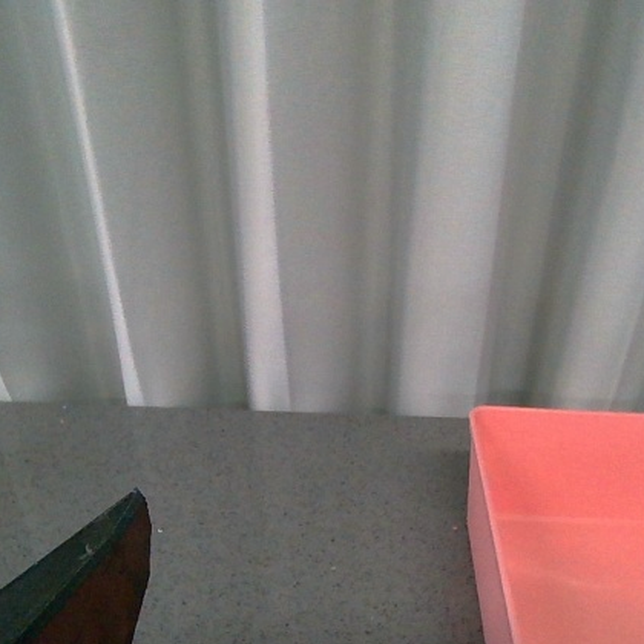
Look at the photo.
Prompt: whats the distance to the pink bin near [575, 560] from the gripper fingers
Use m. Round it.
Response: 0.43 metres

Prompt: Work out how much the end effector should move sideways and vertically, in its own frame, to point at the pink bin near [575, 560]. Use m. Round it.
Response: 0.17 metres to the right, 0.29 metres down

